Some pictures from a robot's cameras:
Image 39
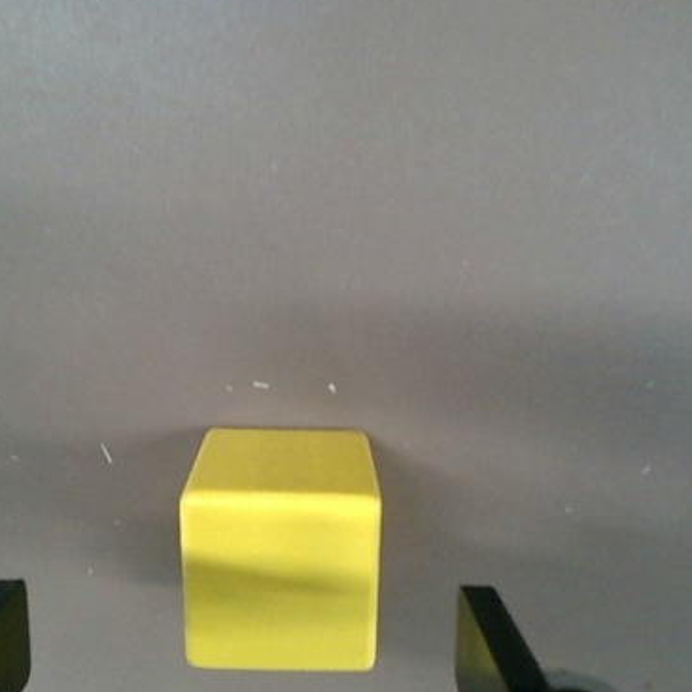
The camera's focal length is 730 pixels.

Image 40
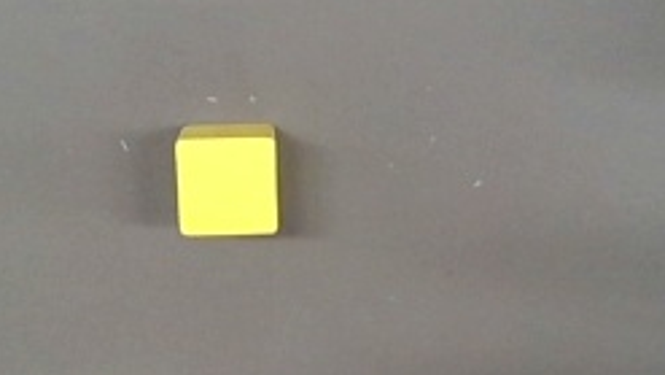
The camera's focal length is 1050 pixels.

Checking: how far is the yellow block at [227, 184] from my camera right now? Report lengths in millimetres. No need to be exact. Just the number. 518
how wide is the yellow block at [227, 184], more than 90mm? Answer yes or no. No.
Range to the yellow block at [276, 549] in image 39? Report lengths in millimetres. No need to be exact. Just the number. 179
